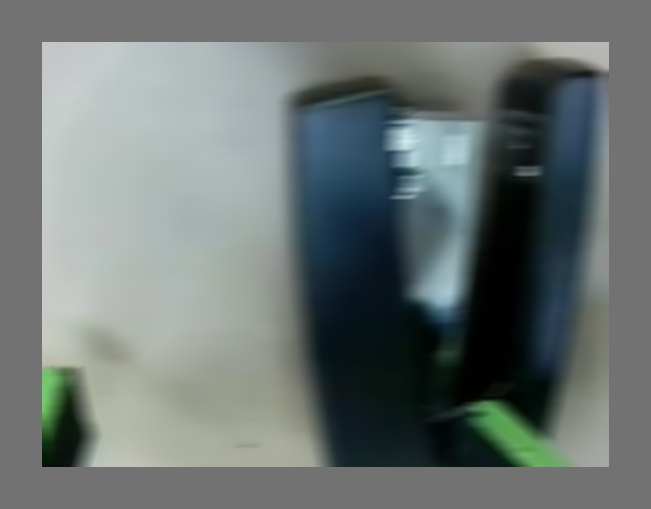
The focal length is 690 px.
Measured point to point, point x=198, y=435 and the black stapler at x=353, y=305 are 6.0 cm apart.
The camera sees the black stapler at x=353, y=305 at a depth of 12.9 cm.
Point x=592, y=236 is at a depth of 15.2 cm.
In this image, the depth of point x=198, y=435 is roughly 16.3 cm.
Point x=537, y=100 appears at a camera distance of 12.3 cm.
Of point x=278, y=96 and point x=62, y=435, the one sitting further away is point x=278, y=96.
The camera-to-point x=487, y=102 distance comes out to 14.2 cm.
